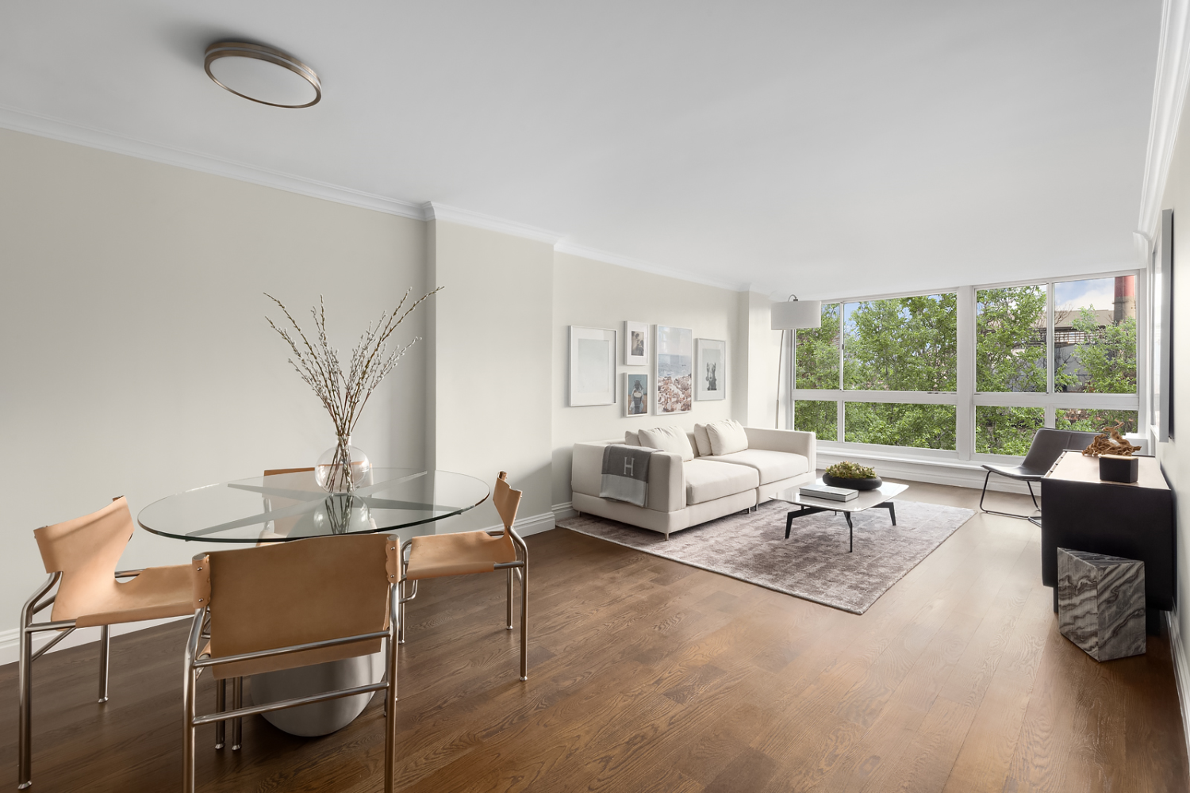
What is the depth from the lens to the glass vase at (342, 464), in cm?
235.9
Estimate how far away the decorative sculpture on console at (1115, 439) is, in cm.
346.3
